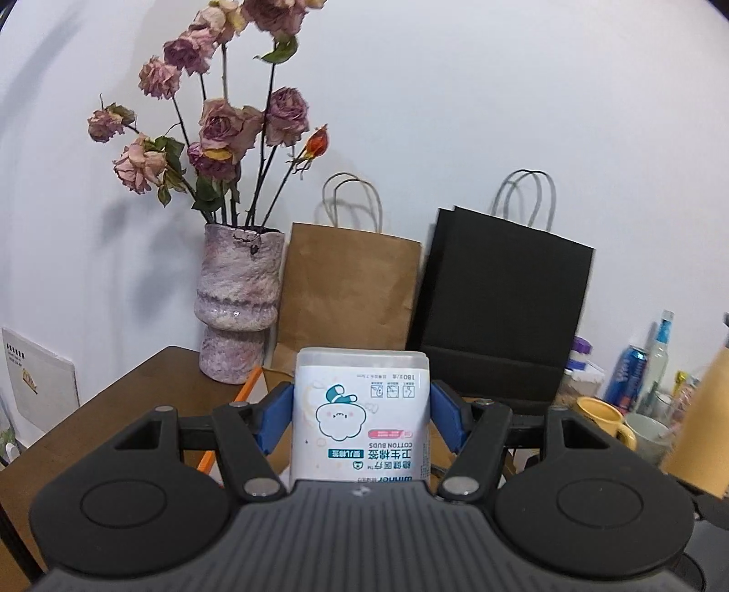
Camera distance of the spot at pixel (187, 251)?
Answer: 57.0 cm
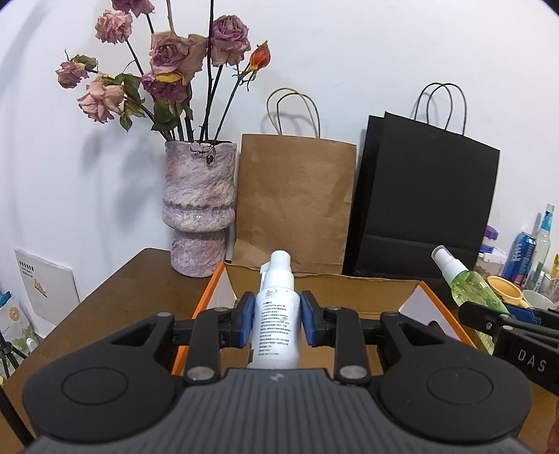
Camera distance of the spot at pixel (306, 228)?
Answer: 45.2 cm
